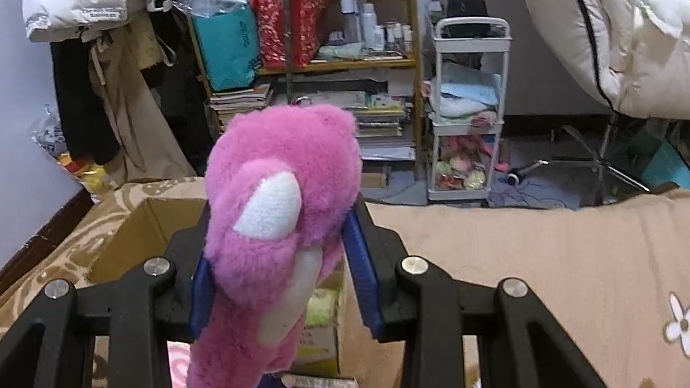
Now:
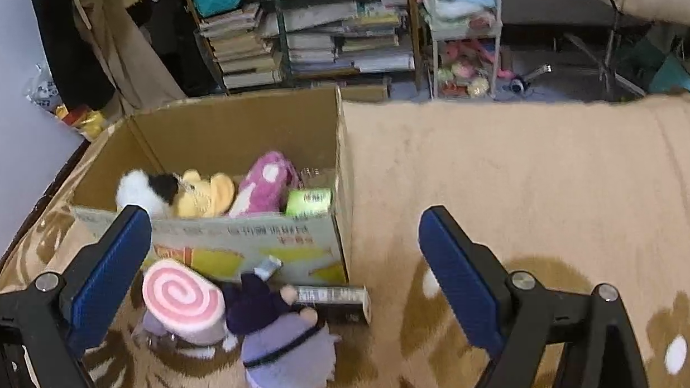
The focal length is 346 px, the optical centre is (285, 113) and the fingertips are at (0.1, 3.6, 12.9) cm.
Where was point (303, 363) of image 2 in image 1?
out of view
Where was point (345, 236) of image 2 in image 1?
[342, 336]
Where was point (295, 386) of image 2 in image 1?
out of view
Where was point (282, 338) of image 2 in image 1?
out of view
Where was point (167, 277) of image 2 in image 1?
[177, 355]
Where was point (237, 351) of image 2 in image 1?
out of view
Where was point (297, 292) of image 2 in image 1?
[295, 379]
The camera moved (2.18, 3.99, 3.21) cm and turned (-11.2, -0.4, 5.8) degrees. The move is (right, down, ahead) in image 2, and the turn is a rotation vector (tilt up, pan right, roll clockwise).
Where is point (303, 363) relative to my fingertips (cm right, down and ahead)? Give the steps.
In image 1: out of view, so can't triangulate
Estimated depth ≈ 19.3 cm
Right of the camera ≈ 1.3 cm
Down from the camera ≈ 17.3 cm
Offset = (right, down, depth) - fingertips = (1.3, 17.3, 19.3) - (0.1, 3.6, 12.9) = (1.2, 13.7, 6.4) cm
Between the fingers? no
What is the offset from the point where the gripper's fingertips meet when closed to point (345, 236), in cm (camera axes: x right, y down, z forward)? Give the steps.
In image 1: (342, 336)
Lens distortion: too large to triangulate
Estimated depth ≈ 25.4 cm
Right of the camera ≈ 4.7 cm
Down from the camera ≈ 9.6 cm
Offset = (right, down, depth) - fingertips = (4.7, 9.6, 25.4) - (0.1, 3.6, 12.9) = (4.6, 6.0, 12.5) cm
Between the fingers? no
